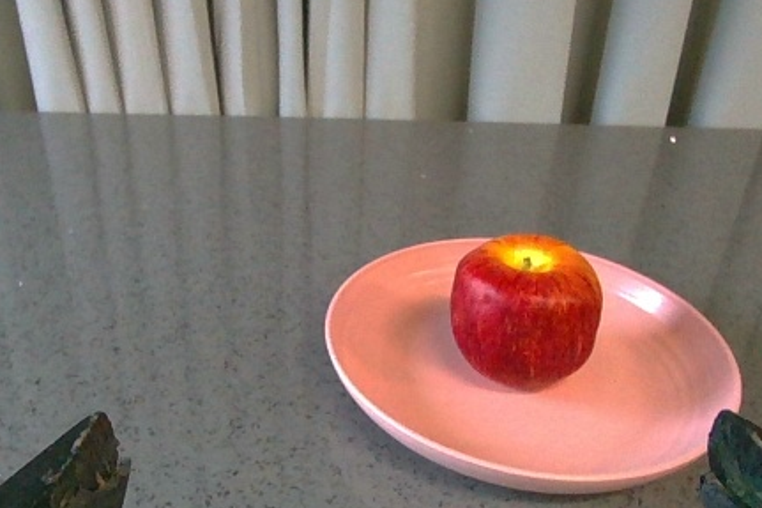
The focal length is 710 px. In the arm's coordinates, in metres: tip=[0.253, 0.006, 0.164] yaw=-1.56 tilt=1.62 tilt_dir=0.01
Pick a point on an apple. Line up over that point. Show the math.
Apple: at (525, 310)
Spot straight below the gripper: below the image
Gap right in the image ≈ 0.078 m
Gap up in the image ≈ 0.187 m
Image right, in the arm's axes = (cos(yaw), sin(yaw)) = (cos(-1.56), sin(-1.56)) = (0.011, -1.000)
Image up, in the arm's axes = (-sin(yaw), cos(yaw)) = (1.000, 0.011)
Move = gap right * image right + gap up * image up = 0.078 * (0.011, -1.000) + 0.187 * (1.000, 0.011) = (0.188, -0.076) m
Target = tip + move = (0.253, 0.006) + (0.188, -0.076) = (0.441, -0.070) m
Length of the move = sqrt(0.188^2 + (-0.076)^2) = 0.203 m
Lined up to begin with (within 0.02 m)? 0.203 >= 0.02, so no
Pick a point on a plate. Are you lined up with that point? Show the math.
Plate: at (623, 425)
Spot straight below the gripper: below the image
Gap right in the image ≈ 0.130 m
Gap up in the image ≈ 0.177 m
Image right, in the arm's axes = (cos(yaw), sin(yaw)) = (cos(-1.56), sin(-1.56)) = (0.011, -1.000)
Image up, in the arm's axes = (-sin(yaw), cos(yaw)) = (1.000, 0.011)
Move = gap right * image right + gap up * image up = 0.130 * (0.011, -1.000) + 0.177 * (1.000, 0.011) = (0.178, -0.128) m
Target = tip + move = (0.253, 0.006) + (0.178, -0.128) = (0.431, -0.122) m
Length of the move = sqrt(0.178^2 + (-0.128)^2) = 0.219 m
Lined up (within 0.02 m)? 0.219 >= 0.02, so no
